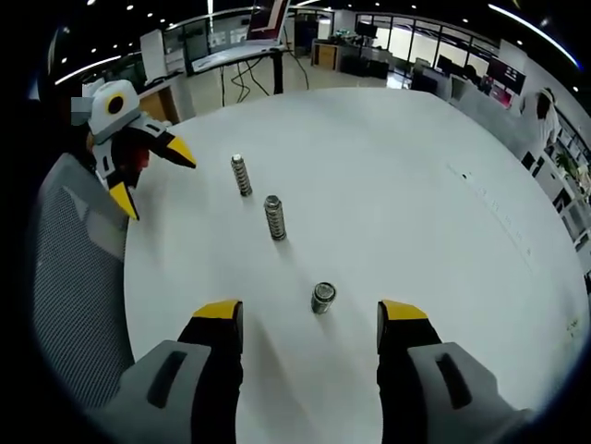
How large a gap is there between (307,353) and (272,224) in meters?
0.13

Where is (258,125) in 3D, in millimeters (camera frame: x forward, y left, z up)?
(376, 95, 202)

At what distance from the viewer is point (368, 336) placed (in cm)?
14.7

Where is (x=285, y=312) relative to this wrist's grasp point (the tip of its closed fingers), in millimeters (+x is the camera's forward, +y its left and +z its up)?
(38, 19, -21)

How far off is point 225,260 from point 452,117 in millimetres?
881

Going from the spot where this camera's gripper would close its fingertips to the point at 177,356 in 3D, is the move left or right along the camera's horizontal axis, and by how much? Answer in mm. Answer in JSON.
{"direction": "left", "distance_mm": 50}

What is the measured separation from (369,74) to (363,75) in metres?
0.15

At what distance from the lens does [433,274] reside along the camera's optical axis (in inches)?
7.07

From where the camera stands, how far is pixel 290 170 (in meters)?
0.28

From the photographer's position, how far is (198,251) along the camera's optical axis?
7.88 inches

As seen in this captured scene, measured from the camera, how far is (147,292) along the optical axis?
0.538 feet

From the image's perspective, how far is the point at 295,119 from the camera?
387 millimetres

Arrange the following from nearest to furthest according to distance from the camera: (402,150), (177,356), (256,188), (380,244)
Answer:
(177,356) < (380,244) < (256,188) < (402,150)

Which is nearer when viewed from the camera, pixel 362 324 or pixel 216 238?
pixel 362 324

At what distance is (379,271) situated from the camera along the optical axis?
0.609 feet

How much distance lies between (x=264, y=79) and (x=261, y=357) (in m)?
3.52

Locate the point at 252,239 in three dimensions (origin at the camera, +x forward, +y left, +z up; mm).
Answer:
(210, 55, -21)

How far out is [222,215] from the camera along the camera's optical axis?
23.1 centimetres

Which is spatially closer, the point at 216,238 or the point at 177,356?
the point at 177,356

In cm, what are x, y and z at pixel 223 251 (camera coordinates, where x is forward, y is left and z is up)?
(20.1, 8.8, -3.4)

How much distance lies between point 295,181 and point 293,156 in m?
0.06

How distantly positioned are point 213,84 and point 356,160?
3976 millimetres

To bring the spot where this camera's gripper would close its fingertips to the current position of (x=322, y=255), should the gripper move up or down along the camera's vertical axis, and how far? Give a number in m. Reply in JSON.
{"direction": "up", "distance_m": 0.025}

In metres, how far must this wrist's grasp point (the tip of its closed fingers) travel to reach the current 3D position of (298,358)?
0.06

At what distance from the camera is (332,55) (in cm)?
322.9

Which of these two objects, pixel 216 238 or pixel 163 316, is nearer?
pixel 163 316

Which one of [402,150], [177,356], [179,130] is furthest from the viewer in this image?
[179,130]
